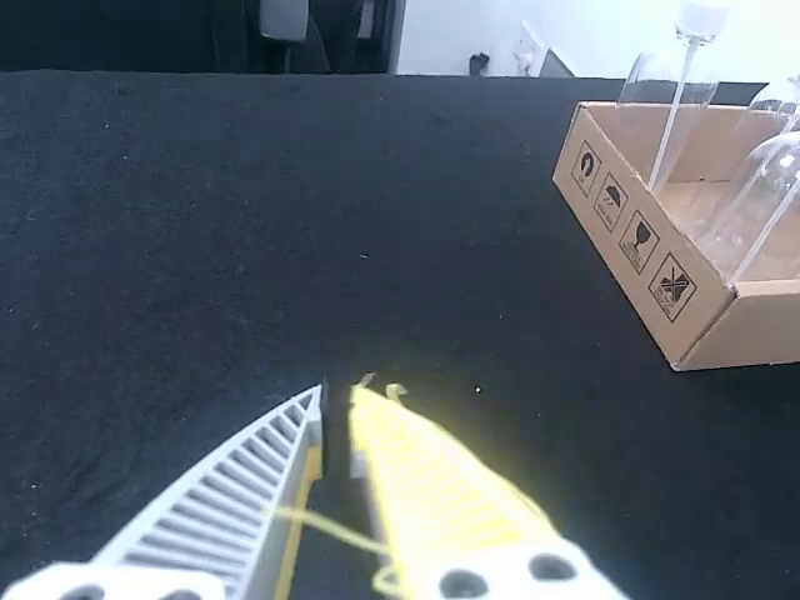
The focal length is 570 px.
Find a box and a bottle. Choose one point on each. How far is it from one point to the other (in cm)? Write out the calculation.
Box: pixel (706, 324), depth ~ 23.2 cm
Bottle: pixel (676, 78), depth ~ 30.0 cm
Difference in the image plane ~ 12.8 cm
Depth difference = 30.0 - 23.2 = 6.8 cm
Total distance = sqrt(difference in the image plane**2 + depth difference**2) = sqrt(12.8**2 + 6.8**2) = 14.5 cm
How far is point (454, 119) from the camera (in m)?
0.387
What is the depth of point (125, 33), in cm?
55.6
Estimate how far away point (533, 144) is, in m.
0.375
